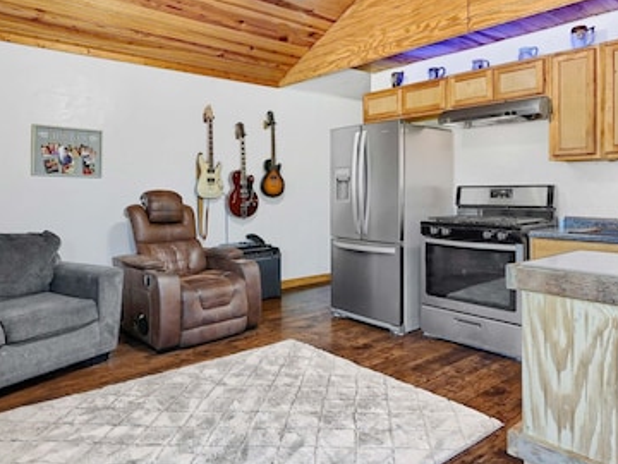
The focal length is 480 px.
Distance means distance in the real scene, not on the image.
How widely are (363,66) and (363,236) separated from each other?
1.72 m

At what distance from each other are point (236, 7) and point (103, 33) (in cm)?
114

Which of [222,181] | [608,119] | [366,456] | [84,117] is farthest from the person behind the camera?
[222,181]

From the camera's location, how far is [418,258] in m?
4.03

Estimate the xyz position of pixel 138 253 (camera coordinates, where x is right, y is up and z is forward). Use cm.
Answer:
(-140, -17, 383)

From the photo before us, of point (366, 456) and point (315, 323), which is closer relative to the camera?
point (366, 456)

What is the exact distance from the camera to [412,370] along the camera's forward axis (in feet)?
10.6

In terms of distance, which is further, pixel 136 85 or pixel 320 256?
pixel 320 256

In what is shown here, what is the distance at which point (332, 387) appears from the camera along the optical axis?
289cm

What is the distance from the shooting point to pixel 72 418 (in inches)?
93.6

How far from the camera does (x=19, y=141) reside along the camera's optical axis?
357cm

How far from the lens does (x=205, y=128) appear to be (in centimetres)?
475

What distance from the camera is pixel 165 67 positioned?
14.5 feet

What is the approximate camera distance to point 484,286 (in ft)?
11.8

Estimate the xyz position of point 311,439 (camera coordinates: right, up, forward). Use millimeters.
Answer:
(-5, -927, 2306)

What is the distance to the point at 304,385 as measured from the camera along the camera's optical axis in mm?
2888

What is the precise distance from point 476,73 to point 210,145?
2514 millimetres

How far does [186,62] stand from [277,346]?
2819 millimetres

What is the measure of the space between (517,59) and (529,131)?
567 mm

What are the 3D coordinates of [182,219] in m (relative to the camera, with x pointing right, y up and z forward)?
(-1.11, 0.12, 4.11)

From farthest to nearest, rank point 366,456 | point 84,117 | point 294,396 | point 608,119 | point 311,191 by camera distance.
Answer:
point 311,191 > point 84,117 > point 608,119 > point 294,396 > point 366,456

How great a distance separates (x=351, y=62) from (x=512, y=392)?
117 inches

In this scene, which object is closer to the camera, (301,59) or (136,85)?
(136,85)
